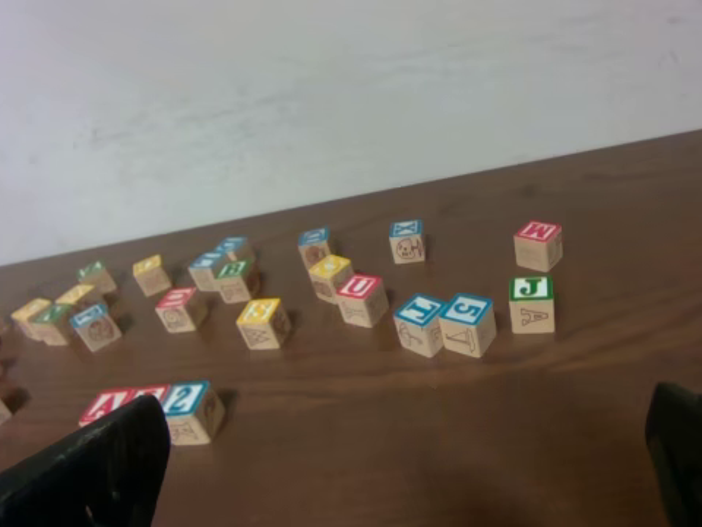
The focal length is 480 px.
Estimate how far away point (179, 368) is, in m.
0.399
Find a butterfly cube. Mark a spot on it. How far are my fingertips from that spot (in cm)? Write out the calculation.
Where the fingertips would meet: pixel (395, 435), depth ≈ 9.5 cm
Butterfly cube: pixel (419, 314), depth ≈ 34.2 cm
Ahead = object depth − fingertip depth = 34.2 − 9.5 = 24.7 cm
Right of the fingertips ≈ 1.7 cm
Down from the fingertips ≈ 0.3 cm
Distance = √(ahead² + right² + down²) = √(24.7² + 1.7² + 0.3²) = 24.8 cm
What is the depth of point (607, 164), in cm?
54.8
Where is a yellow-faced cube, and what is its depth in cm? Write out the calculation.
Location: (331, 273)
Edge pixels: (317, 296), (340, 257)
Size in the image = √((340 − 317)² + (296 − 257)²) = 45 px
True size ≈ 4.2 cm
Depth = focal length × true size ÷ size in the image = 480 × 4.2 ÷ 45 = 44.8 cm
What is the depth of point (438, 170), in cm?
61.1
